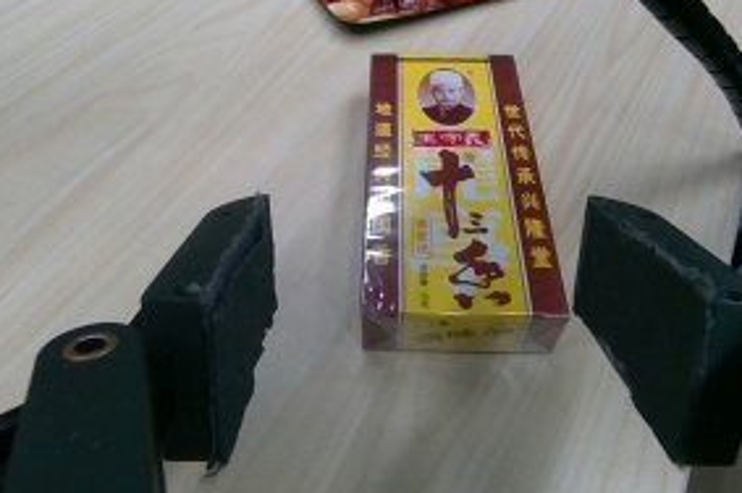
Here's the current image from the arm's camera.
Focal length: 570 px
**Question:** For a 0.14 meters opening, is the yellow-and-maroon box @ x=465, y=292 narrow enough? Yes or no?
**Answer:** yes

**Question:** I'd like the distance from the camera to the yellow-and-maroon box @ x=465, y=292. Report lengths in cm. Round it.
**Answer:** 16 centimeters

